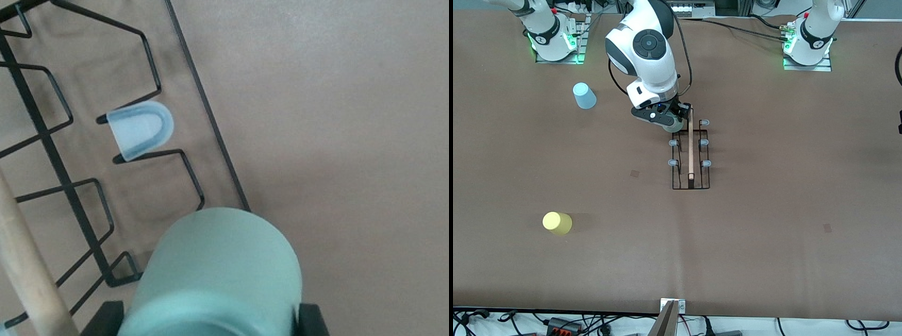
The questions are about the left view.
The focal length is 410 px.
(1) Between the spot at <336, 155> and the green cup at <208, 335>, which is further from where the shot was taken?
a: the spot at <336, 155> b: the green cup at <208, 335>
Solution: a
(2) Looking at this photo, what's the depth of the spot at <29, 26>?
a: 27.2 inches b: 8.3 inches c: 18.3 inches d: 12.3 inches
Solution: d
(3) What depth would a depth sensor at the camera report for the spot at <282, 204>?
a: 7.1 inches b: 22.5 inches c: 40.1 inches d: 12.6 inches
Solution: d
(4) I'd like to know which is nearer the camera: the spot at <149, 275> or the spot at <104, 203>.
a: the spot at <104, 203> b: the spot at <149, 275>
Solution: b
